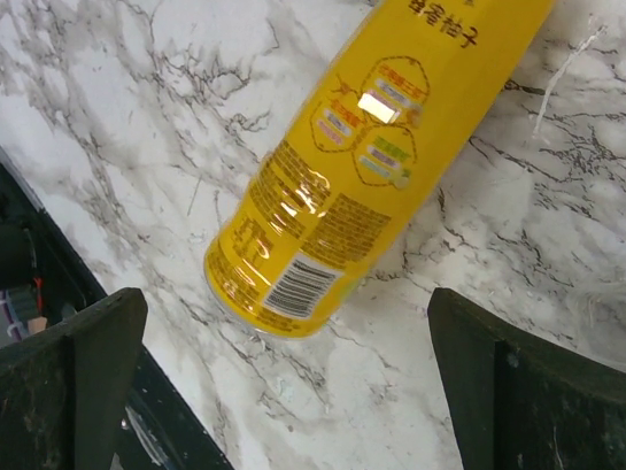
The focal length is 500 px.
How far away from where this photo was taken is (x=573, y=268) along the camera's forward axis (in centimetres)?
19.9

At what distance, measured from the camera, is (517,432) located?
0.090 m

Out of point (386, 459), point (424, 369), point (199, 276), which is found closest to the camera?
point (424, 369)

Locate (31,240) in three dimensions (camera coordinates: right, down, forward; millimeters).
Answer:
(-253, 5, 441)

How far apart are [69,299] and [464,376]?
40.2 centimetres

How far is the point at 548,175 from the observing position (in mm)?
199

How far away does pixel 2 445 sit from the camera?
78 millimetres

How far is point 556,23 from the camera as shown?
0.188 metres

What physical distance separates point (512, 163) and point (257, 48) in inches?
5.95

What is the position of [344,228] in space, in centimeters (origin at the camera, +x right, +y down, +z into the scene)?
(1.2, -0.3, 18.8)

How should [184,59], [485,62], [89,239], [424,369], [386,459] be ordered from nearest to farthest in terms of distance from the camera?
[485,62] → [424,369] → [386,459] → [184,59] → [89,239]

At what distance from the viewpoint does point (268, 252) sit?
0.196 m

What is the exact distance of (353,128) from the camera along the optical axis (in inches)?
6.83

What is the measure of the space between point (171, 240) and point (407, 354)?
18.3 centimetres

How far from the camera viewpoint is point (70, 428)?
0.327 feet

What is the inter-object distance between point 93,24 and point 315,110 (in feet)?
0.871

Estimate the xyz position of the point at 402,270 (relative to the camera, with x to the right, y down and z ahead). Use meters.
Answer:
(0.044, 0.017, 0.244)

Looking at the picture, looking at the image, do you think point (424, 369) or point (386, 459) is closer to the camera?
point (424, 369)

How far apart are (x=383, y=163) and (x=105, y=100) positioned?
272mm

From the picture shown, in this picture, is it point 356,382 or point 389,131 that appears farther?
point 356,382

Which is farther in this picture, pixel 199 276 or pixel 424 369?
pixel 199 276

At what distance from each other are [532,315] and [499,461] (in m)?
0.127

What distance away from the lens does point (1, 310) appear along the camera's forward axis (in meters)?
0.526
